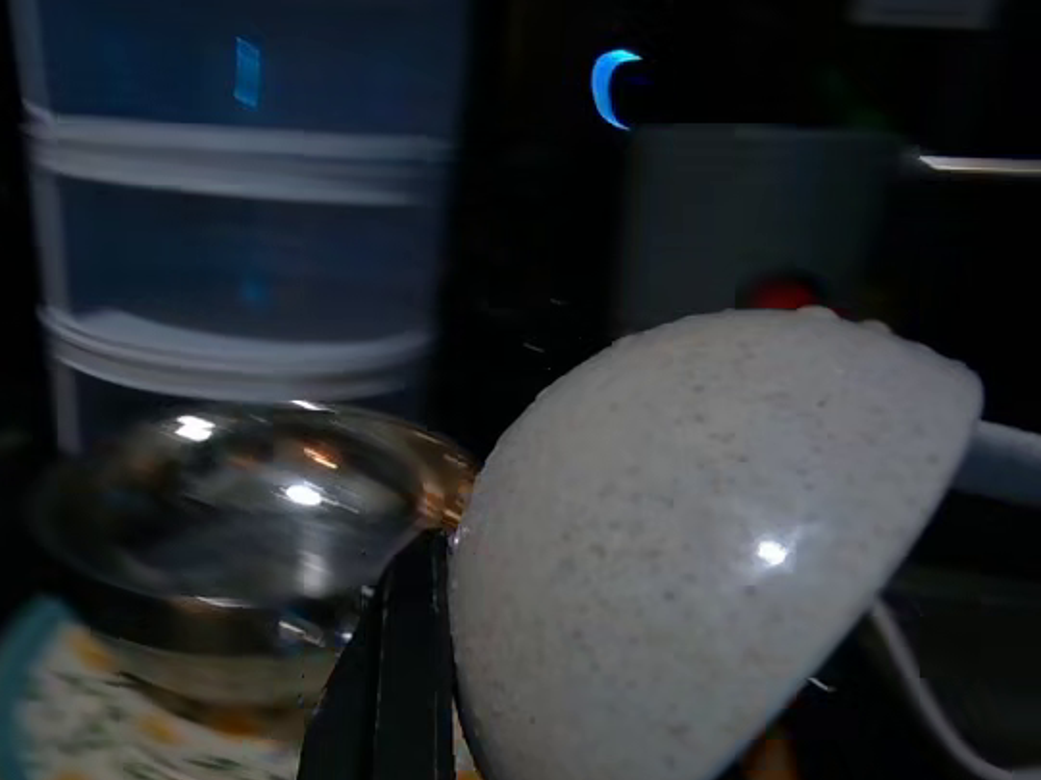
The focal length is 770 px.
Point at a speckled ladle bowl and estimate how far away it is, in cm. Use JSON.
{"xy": [699, 509], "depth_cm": 6.2}
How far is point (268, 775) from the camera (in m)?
0.263
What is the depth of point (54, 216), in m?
0.388
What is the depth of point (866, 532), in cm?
5.8
